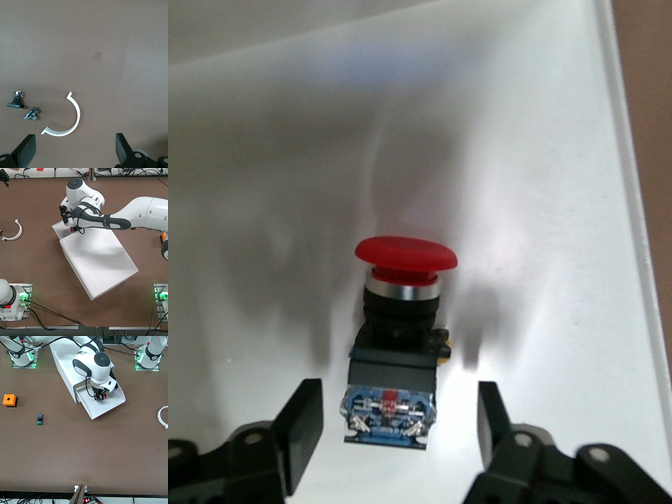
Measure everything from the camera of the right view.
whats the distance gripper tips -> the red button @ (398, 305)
0.041 meters
